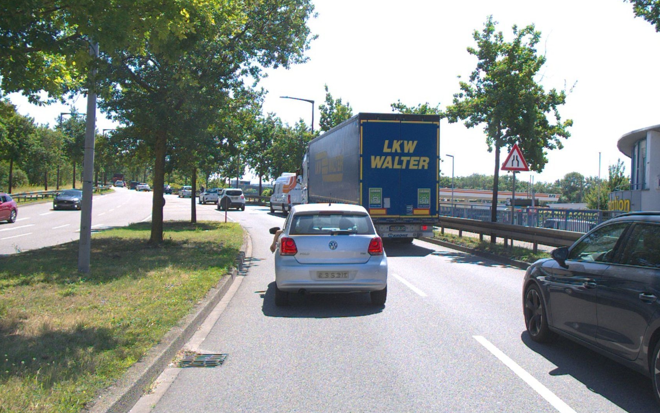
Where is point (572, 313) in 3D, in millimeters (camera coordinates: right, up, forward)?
(2382, -1003, 6120)

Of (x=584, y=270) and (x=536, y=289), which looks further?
(x=536, y=289)

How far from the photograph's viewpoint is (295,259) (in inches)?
344

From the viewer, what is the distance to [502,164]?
1709cm

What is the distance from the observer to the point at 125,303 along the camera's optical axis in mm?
8427

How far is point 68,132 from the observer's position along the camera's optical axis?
7191 centimetres

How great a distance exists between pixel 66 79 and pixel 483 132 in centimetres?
1474

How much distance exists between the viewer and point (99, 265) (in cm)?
1325

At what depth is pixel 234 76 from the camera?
19278 mm

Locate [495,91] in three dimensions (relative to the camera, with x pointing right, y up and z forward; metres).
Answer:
(5.07, 3.35, 19.11)

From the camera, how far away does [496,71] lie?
17881 mm

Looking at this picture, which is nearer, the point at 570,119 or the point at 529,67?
the point at 529,67

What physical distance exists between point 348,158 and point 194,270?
10.2 metres

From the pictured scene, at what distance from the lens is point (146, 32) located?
7332 millimetres

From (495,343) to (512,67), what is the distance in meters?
13.5

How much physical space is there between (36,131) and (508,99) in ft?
142

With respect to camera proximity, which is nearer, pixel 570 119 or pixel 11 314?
pixel 11 314

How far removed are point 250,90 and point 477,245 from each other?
892 cm

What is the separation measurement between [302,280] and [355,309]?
34.8 inches

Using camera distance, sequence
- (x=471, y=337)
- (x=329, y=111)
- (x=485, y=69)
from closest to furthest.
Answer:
(x=471, y=337) < (x=485, y=69) < (x=329, y=111)

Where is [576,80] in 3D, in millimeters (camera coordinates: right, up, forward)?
(7652, 3710, 19253)

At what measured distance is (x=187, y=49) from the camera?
7836 mm

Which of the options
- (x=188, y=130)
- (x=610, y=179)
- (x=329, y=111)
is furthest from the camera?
(x=610, y=179)
